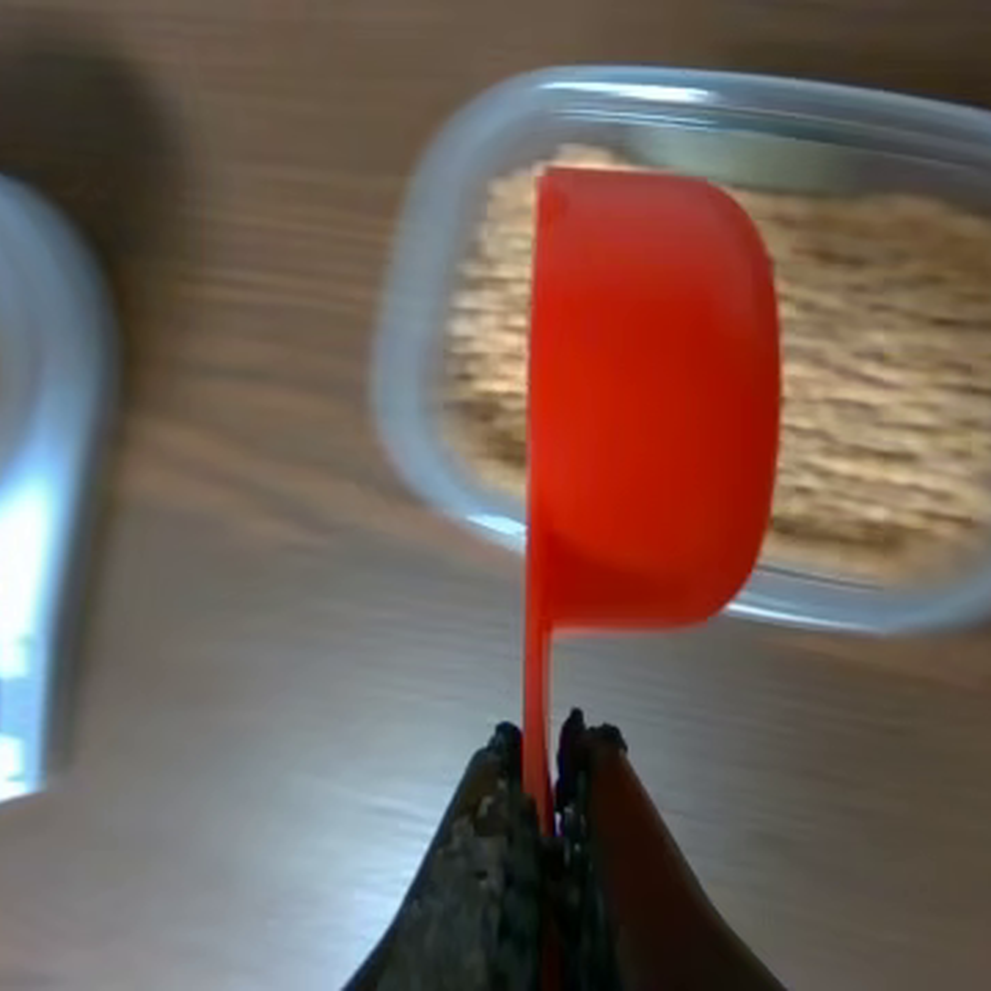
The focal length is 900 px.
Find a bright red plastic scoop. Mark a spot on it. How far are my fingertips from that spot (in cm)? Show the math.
Where the fingertips would meet: at (521, 819), depth ≈ 9.5 cm
Bright red plastic scoop: at (656, 342), depth ≈ 9.9 cm
Forward = object depth - fingertip depth = 9.9 - 9.5 = 0.4 cm
Right of the fingertips ≈ 1.5 cm
Down from the fingertips ≈ -5.1 cm
Total distance = sqrt(forward^2 + right^2 + down^2) = sqrt(0.4^2 + 1.5^2 + (-5.1)^2) = 5.3 cm
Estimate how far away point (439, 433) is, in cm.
22.7
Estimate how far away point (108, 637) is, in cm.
32.6
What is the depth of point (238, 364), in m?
0.313
